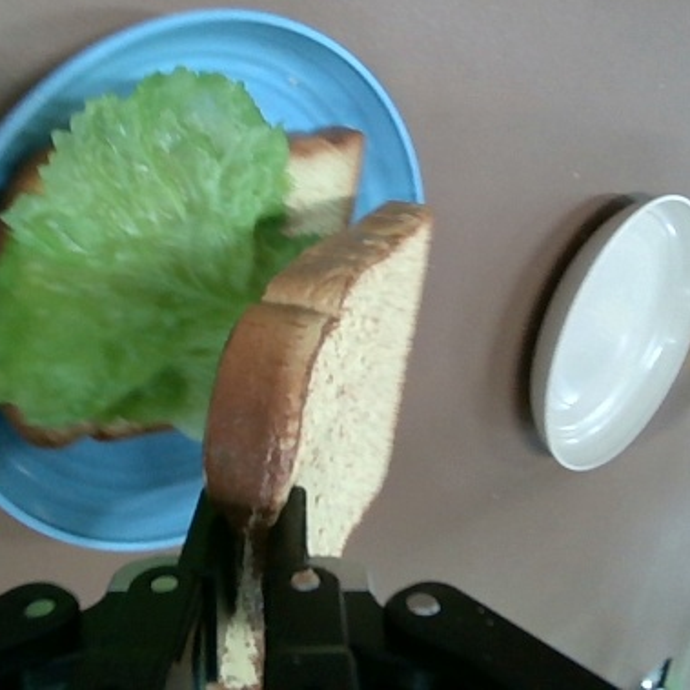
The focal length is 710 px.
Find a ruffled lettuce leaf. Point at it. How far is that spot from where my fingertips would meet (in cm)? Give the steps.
Where the fingertips would meet: pixel (251, 527), depth ≈ 16.4 cm
Ruffled lettuce leaf: pixel (128, 264), depth ≈ 22.1 cm
Ahead = object depth - fingertip depth = 22.1 - 16.4 = 5.7 cm
Right of the fingertips ≈ -4.2 cm
Down from the fingertips ≈ -6.1 cm
Total distance = √(ahead² + right² + down²) = √(5.7² + (-4.2)² + (-6.1)²) = 9.3 cm
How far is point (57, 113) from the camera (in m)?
0.21
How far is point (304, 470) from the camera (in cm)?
16.2
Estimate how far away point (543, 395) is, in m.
0.44
